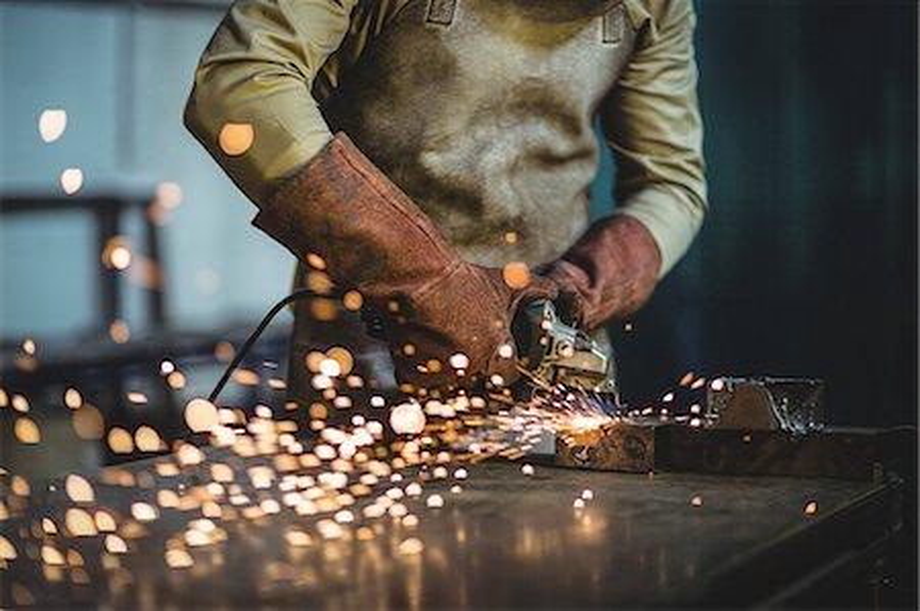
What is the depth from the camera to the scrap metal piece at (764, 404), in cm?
221.9
